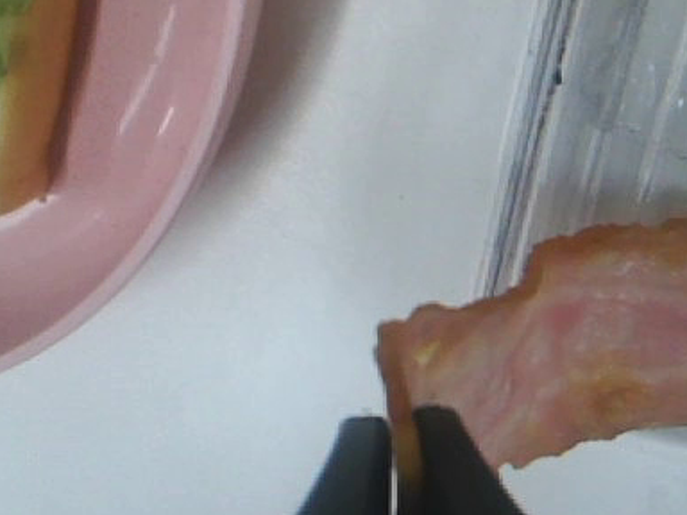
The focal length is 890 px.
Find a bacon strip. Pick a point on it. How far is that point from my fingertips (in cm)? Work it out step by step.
Where the fingertips would meet: pixel (385, 477), depth ≈ 12.0 cm
Bacon strip: pixel (630, 328), depth ≈ 15.8 cm
Forward = object depth − fingertip depth = 15.8 − 12.0 = 3.8 cm
Right of the fingertips ≈ 4.3 cm
Down from the fingertips ≈ -1.7 cm
Straight-line distance = √(forward² + right² + down²) = √(3.8² + 4.3² + (-1.7)²) = 6.0 cm
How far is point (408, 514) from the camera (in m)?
0.105
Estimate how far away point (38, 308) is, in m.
0.183
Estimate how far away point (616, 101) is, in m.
0.169
